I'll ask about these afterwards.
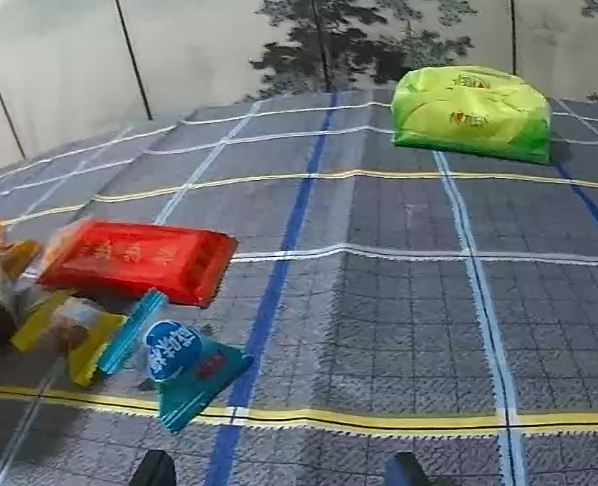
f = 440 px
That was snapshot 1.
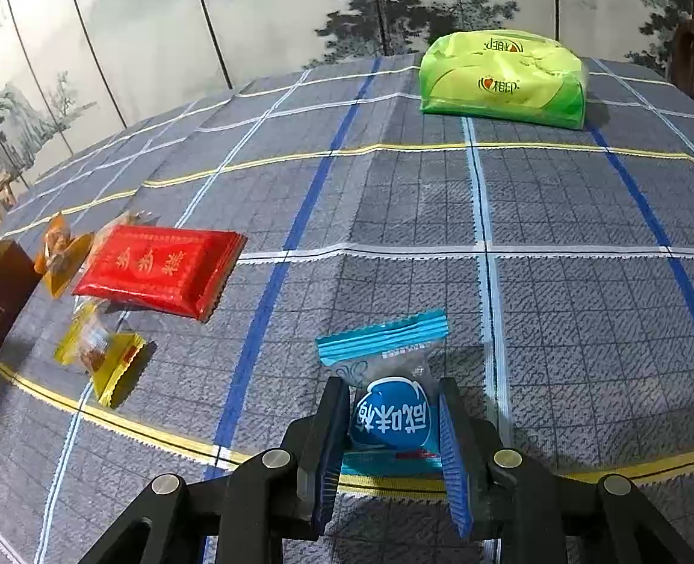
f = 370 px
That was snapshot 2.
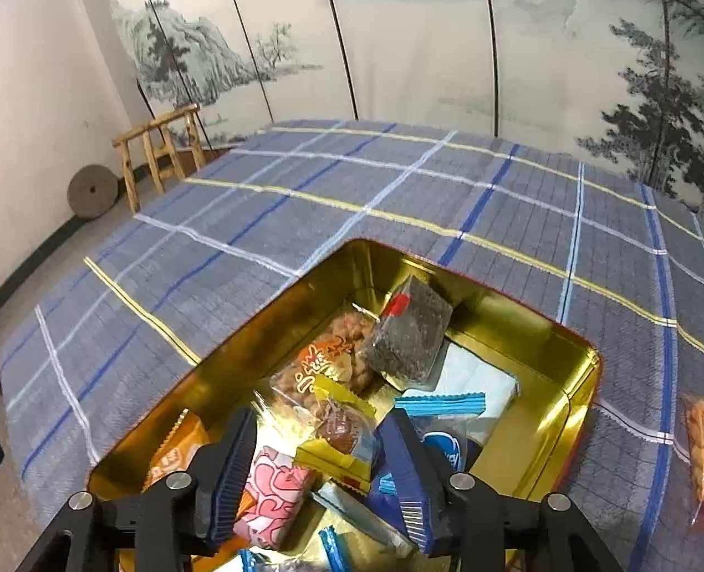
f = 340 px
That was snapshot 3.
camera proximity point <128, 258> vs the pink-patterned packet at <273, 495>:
pink-patterned packet at <273, 495>
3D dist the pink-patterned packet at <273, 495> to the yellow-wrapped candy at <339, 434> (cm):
4.5
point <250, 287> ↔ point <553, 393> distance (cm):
24.8
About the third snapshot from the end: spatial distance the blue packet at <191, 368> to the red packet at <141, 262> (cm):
9.5
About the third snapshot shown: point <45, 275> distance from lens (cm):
189.2
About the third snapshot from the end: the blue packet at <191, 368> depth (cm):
16.6
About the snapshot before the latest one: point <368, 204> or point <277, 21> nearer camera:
point <368, 204>
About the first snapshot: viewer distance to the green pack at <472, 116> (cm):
33.5
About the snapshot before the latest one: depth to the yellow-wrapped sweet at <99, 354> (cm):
16.3
